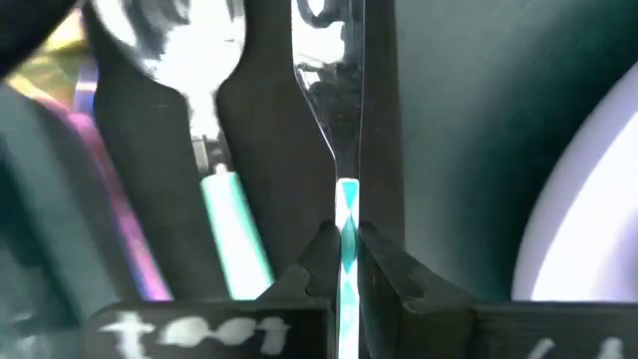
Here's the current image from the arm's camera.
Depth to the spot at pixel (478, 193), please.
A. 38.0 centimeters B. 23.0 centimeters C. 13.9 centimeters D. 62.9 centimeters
C.
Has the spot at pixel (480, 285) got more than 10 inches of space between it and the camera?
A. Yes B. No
B.
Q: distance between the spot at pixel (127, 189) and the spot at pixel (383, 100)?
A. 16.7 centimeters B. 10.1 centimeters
B.
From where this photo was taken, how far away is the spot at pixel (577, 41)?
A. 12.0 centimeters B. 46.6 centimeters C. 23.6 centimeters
A.
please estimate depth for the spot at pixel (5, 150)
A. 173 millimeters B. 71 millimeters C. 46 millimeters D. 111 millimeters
D.
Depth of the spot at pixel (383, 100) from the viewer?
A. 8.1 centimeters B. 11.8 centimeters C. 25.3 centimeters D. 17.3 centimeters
B.
